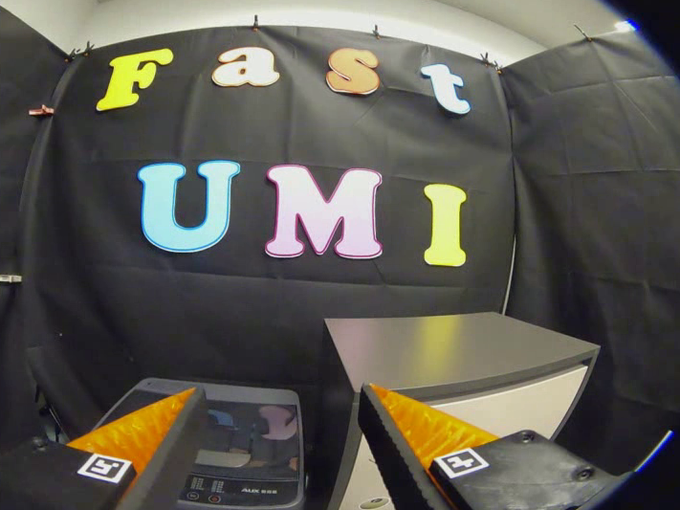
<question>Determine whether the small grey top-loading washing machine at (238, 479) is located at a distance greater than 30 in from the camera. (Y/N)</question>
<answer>N</answer>
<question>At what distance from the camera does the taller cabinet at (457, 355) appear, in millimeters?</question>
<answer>374 mm</answer>
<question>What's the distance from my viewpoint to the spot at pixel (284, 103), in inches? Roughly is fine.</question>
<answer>36 in</answer>
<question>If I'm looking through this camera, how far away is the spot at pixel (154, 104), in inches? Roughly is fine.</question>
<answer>32 in</answer>
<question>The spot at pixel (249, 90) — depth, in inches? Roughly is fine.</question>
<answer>35 in</answer>
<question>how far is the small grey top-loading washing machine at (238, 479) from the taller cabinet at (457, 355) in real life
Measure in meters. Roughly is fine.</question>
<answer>0.40 m</answer>
